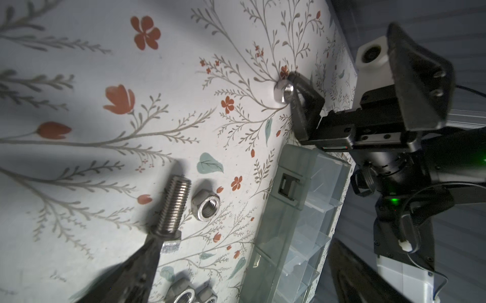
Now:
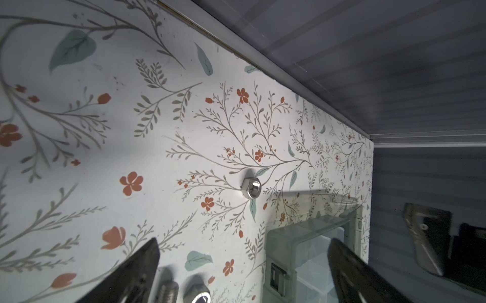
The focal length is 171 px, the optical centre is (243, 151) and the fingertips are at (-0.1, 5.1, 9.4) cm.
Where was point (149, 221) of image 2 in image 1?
[164, 96]
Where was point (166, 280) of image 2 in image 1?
[177, 175]
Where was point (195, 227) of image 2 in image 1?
[212, 127]
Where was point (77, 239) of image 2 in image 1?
[71, 81]
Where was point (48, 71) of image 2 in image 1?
out of view
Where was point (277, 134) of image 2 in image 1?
[305, 55]
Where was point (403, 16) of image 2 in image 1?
out of view
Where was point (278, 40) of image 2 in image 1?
out of view
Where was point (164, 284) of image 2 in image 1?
[176, 176]
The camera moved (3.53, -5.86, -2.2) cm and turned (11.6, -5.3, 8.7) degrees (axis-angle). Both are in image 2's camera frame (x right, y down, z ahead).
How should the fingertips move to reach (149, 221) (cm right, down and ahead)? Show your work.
Match in image 1: (164, 96)
Lens distortion: small, but non-square pixels can throw off triangulation
Depth by eye ≈ 14.7 cm
Right of the camera ≈ -8.1 cm
Down from the camera ≈ 5.6 cm
From the fingertips = (right, down, depth) - fingertips = (-8.1, 5.6, 14.7) - (-0.1, 5.1, 9.4) = (-8.0, 0.5, 5.3) cm
Would closing now pinch that exact spot? no
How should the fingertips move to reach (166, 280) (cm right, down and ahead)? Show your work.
Match in image 1: (177, 175)
Lens distortion: small, but non-square pixels can throw off triangulation
Depth by eye ≈ 15.7 cm
Right of the camera ≈ -7.1 cm
Down from the camera ≈ 11.1 cm
From the fingertips = (right, down, depth) - fingertips = (-7.1, 11.1, 15.7) - (-0.1, 5.1, 9.4) = (-7.0, 6.0, 6.3) cm
Would closing now pinch that exact spot? no
